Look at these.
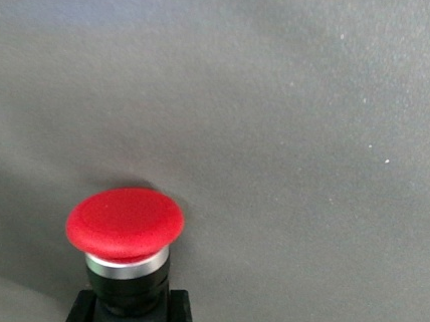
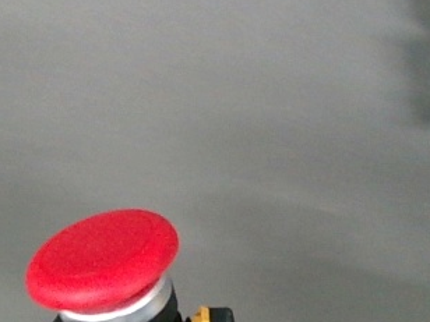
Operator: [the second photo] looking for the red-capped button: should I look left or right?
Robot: Left
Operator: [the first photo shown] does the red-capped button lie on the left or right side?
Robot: Left
